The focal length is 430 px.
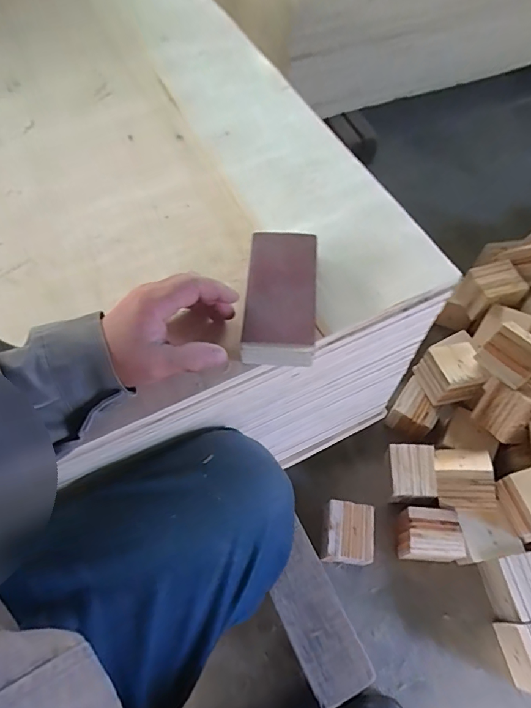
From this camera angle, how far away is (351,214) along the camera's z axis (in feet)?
1.781

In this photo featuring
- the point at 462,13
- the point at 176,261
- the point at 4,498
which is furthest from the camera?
the point at 462,13

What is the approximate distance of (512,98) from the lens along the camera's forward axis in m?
1.679

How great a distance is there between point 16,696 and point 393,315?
434 millimetres

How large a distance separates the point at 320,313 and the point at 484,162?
1.631 meters

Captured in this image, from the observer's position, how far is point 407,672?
732 mm

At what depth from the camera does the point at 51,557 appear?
37.7cm

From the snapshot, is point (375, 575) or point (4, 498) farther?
point (375, 575)

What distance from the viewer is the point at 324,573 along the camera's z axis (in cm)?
71.2

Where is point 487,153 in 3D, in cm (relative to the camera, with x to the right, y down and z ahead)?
(86.9, -78.5, 168.2)

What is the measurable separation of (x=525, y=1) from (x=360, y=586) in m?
1.911

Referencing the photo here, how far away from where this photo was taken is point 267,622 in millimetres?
758

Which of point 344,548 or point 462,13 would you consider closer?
point 344,548

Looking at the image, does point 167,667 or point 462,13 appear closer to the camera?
point 167,667

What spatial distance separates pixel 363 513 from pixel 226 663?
0.347 metres

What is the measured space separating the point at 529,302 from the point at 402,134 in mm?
1025

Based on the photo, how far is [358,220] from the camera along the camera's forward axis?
536 mm

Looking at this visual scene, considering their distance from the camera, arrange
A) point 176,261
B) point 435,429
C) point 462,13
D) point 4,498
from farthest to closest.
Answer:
1. point 462,13
2. point 435,429
3. point 176,261
4. point 4,498

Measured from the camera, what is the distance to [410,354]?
0.614m

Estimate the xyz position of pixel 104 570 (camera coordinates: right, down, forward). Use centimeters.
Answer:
(-13.9, 18.7, 37.3)

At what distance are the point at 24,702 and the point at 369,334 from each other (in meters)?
0.415

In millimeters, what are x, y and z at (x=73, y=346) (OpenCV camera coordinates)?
(-168, -7, 375)

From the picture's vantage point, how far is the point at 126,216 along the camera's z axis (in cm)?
56.3
